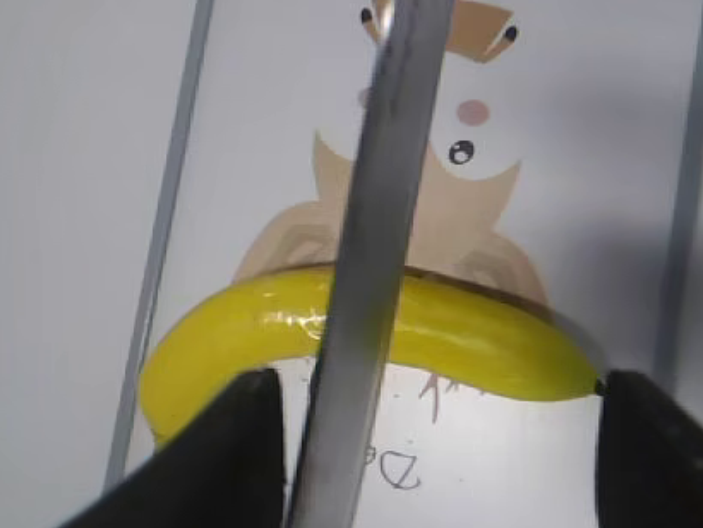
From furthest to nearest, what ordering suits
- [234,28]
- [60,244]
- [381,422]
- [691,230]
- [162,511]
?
[60,244]
[234,28]
[381,422]
[691,230]
[162,511]

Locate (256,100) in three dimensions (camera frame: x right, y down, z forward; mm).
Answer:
(-42, -73, 378)

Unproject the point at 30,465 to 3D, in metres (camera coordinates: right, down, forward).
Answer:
(-0.147, 0.092, 0.412)

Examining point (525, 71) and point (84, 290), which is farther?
point (84, 290)

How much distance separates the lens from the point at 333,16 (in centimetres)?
36.8

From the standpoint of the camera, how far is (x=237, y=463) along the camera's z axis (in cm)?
9.9

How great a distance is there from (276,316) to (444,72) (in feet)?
0.403

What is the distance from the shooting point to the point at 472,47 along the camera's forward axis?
348mm

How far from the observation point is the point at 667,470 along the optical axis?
3.55 inches

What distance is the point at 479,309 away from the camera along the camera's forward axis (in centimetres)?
31.5

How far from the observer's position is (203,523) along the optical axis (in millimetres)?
89

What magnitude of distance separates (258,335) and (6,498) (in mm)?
165

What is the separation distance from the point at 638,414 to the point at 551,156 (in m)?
0.249

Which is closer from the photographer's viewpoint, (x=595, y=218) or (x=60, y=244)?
(x=595, y=218)

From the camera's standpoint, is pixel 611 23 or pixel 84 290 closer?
pixel 611 23

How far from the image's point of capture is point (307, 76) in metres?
0.371

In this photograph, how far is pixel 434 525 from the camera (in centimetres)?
34.8

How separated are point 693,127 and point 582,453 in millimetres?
136

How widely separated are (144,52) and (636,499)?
353 mm

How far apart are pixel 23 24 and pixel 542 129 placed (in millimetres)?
261

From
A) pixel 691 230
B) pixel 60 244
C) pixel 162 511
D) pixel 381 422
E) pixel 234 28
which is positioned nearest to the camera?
pixel 162 511

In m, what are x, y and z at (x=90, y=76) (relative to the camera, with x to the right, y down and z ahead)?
(-0.124, -0.090, 0.411)

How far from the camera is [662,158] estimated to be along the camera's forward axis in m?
0.326
